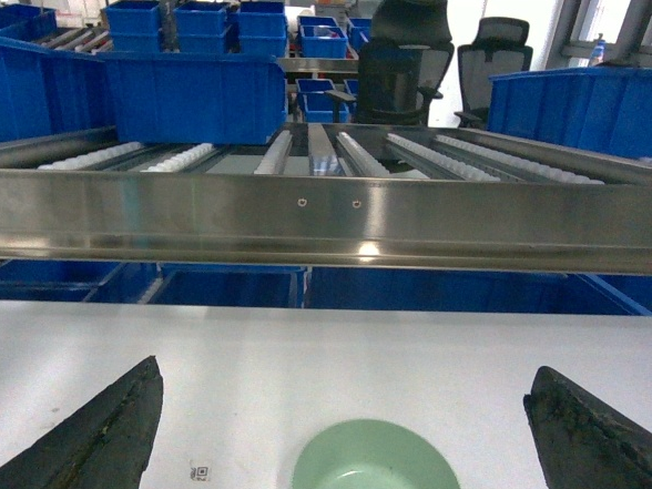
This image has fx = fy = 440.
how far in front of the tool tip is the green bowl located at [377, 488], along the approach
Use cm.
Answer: 14.5 centimetres.
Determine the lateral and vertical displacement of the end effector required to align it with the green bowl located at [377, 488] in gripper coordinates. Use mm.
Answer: 45 millimetres right, then 255 millimetres down.
